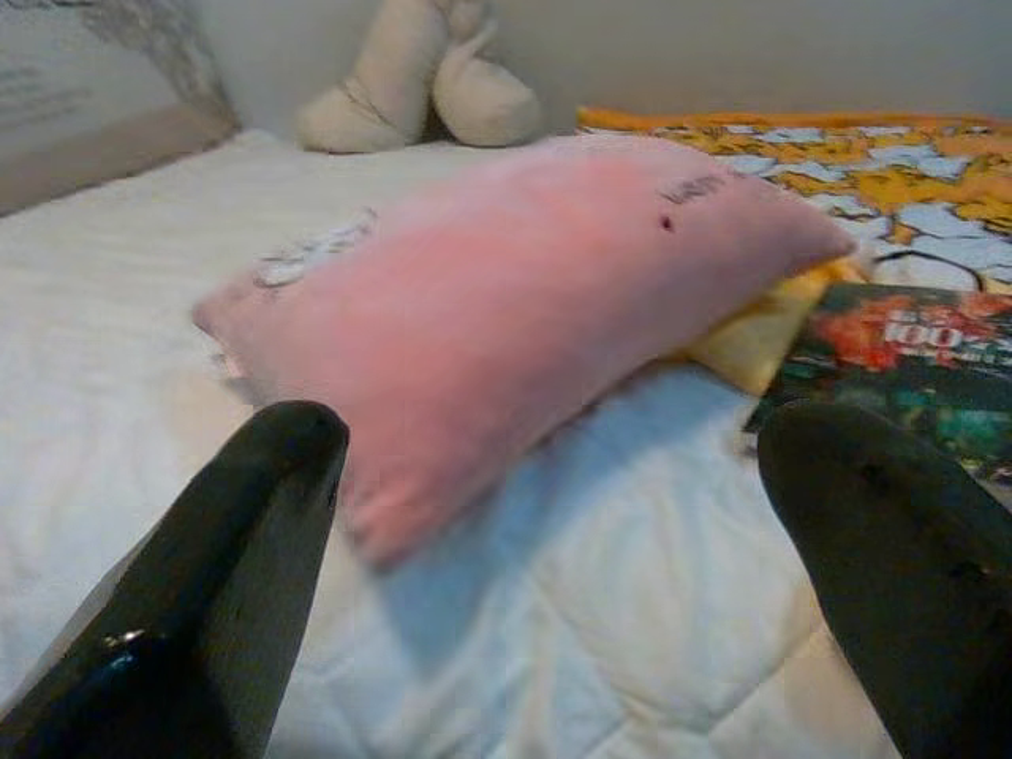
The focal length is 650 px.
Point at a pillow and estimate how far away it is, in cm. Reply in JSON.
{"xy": [506, 302], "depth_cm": 31.4}
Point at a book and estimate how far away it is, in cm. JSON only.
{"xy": [917, 356], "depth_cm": 40.9}
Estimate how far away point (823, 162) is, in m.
0.97
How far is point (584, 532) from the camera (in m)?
0.34
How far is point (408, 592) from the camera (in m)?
0.32
